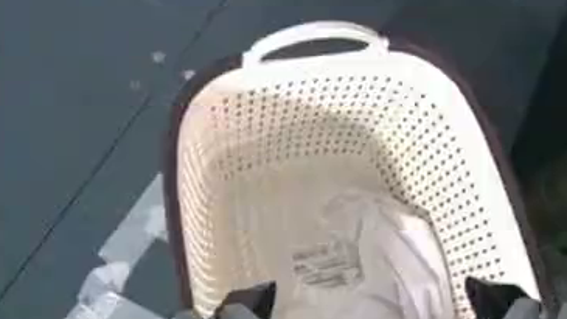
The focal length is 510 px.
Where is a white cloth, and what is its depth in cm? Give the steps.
Location: (372, 287)
Opposite edges: (295, 264), (445, 264)
Span in the image = 445 - 295 = 150 px
Physical span ≈ 18.3 cm
Depth = focal length · physical span / span in the image = 510 · 18.3 / 150 = 62.2 cm
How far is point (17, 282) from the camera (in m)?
0.59
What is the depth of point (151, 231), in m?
0.64
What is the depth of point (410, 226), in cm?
63.0
